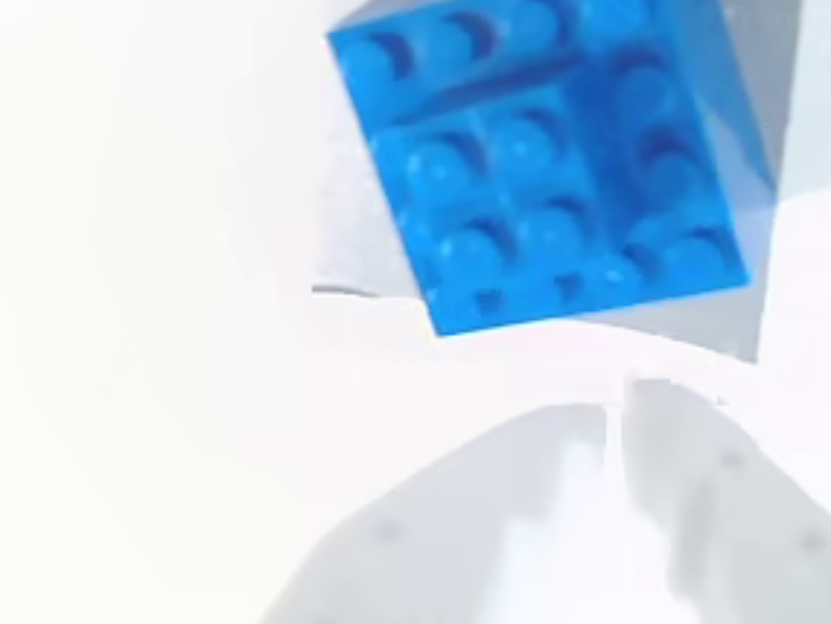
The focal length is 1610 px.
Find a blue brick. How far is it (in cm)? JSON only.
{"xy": [549, 97], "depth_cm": 13.7}
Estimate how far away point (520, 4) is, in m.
0.140
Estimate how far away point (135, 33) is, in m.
0.179
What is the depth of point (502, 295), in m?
0.151
